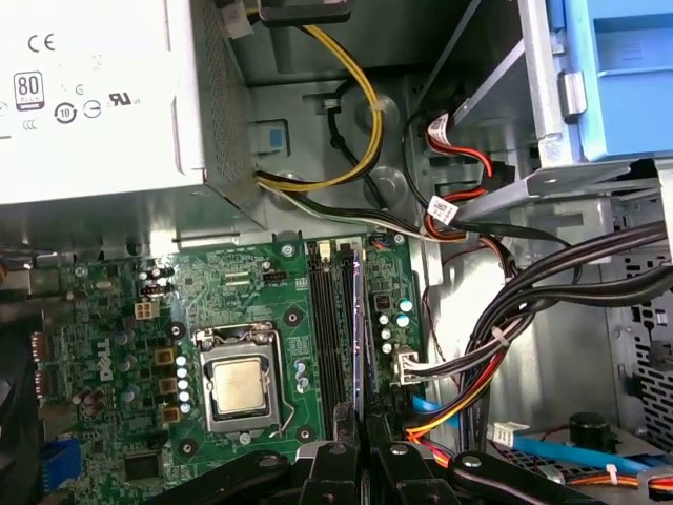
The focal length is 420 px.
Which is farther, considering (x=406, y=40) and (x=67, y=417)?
(x=67, y=417)

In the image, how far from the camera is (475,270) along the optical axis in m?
0.29

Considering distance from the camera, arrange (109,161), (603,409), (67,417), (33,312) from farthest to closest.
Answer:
(603,409)
(67,417)
(33,312)
(109,161)

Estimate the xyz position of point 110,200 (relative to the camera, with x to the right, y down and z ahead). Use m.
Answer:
(-0.075, -0.019, 0.139)

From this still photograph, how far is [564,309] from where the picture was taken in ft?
0.97

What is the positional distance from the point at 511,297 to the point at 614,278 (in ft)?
0.43

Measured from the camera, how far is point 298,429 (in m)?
0.27

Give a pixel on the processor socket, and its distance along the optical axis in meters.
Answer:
(243, 386), 0.261 meters

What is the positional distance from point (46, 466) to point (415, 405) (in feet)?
0.70

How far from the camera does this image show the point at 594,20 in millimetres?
126

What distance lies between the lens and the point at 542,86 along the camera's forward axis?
0.13m

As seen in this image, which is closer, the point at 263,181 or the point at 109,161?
the point at 109,161

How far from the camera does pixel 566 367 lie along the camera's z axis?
295 millimetres

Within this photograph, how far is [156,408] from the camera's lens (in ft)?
0.87

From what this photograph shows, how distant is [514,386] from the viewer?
0.29m

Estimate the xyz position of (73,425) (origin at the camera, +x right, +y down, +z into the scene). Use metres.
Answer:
(-0.166, 0.106, 0.261)

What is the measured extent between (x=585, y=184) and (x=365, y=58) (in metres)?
0.15

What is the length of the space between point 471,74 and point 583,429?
0.22 m
